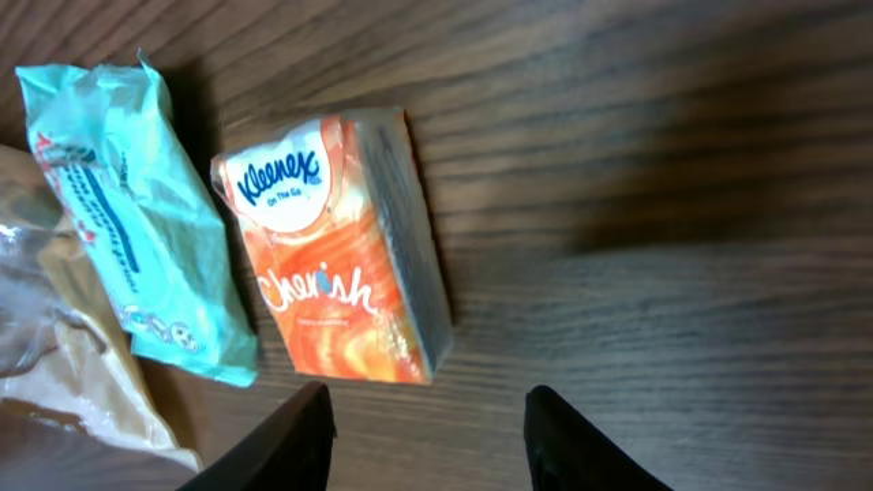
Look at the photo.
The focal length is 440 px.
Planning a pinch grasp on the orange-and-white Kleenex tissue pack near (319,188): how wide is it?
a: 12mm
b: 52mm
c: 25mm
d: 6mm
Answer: b
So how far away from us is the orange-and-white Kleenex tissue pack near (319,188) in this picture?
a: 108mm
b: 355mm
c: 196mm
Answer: a
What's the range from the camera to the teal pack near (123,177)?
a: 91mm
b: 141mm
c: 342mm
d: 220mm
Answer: b
